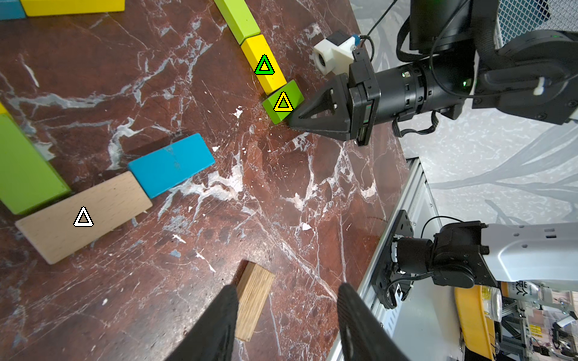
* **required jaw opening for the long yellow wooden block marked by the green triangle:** 3.2 centimeters
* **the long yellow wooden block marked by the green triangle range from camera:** 24.6 centimeters
